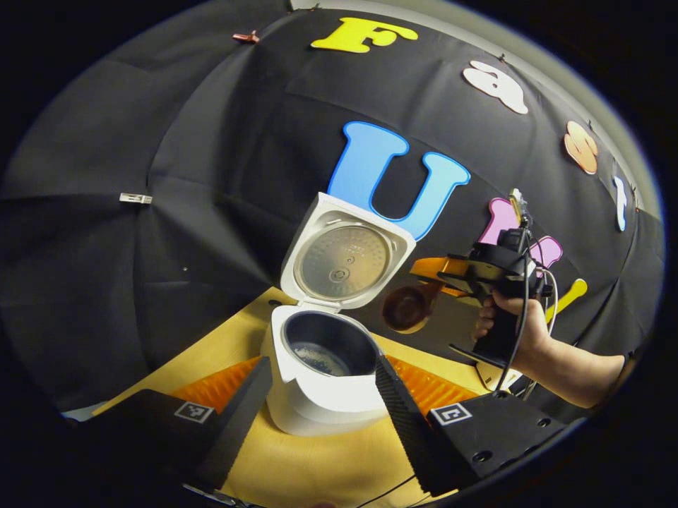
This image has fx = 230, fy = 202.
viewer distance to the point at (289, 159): 52.8 cm
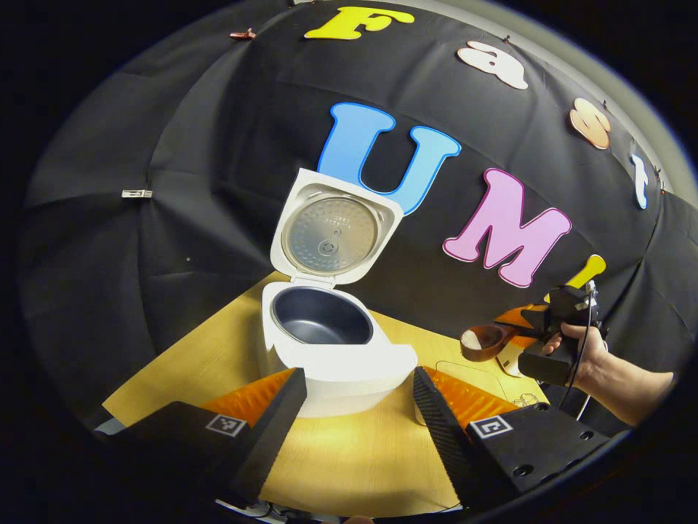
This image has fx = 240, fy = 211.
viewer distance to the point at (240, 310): 55.1 cm
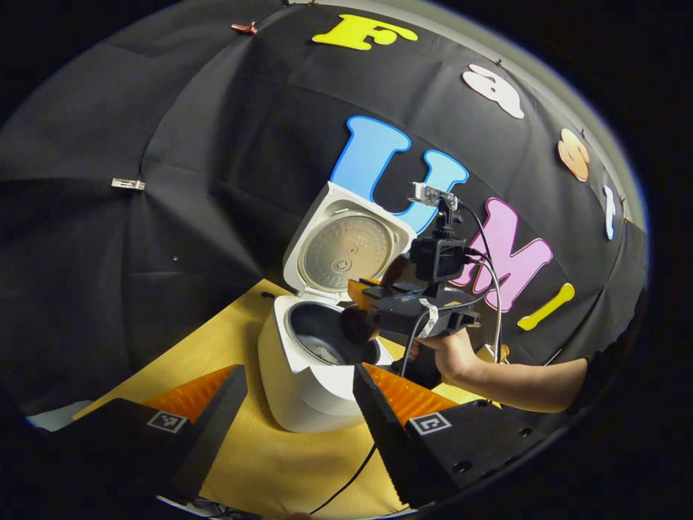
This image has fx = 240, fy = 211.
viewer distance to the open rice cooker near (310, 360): 30.5 cm
